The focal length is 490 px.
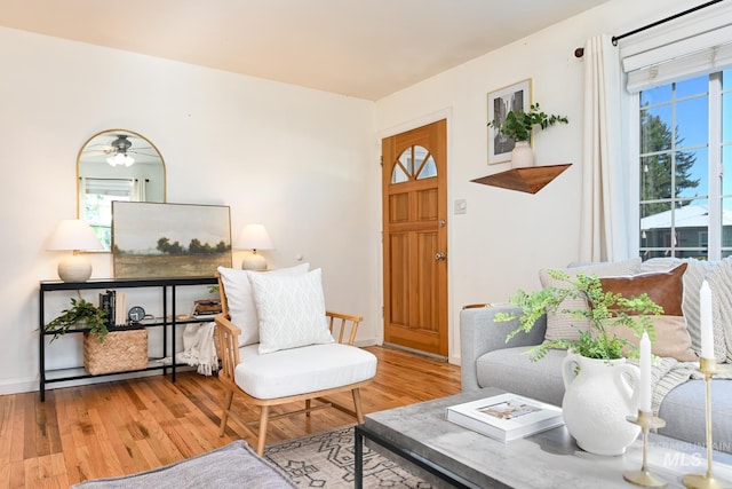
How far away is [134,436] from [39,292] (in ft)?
4.83

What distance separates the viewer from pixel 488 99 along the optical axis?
388 centimetres

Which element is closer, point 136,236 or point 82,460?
point 82,460

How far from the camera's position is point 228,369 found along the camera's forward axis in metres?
2.46

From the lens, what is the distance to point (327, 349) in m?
2.54

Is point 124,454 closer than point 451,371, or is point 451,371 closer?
point 124,454

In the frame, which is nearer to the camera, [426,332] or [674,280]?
[674,280]

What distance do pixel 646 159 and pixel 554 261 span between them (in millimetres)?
859

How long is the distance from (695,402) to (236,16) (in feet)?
10.8

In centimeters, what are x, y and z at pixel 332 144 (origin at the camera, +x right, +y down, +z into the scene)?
(-34, -100, 490)

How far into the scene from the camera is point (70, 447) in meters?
2.44

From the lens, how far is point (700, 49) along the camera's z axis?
2648 millimetres

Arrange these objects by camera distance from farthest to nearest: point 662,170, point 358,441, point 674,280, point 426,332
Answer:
1. point 426,332
2. point 662,170
3. point 674,280
4. point 358,441

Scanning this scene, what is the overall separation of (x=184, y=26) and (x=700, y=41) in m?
3.21

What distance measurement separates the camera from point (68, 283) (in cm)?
334

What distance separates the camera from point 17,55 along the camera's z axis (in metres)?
3.46

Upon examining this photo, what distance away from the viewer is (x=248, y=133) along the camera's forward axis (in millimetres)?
4402

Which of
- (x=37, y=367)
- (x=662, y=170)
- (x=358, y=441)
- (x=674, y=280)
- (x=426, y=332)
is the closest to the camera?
(x=358, y=441)

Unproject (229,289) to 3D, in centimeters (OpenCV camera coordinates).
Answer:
(-74, 24, 264)

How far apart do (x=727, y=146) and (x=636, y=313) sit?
1.40 meters

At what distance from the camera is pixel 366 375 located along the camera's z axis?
2.46 m

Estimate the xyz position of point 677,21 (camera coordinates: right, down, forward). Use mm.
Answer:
(1733, -1240, 2705)

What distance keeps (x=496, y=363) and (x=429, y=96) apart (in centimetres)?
291
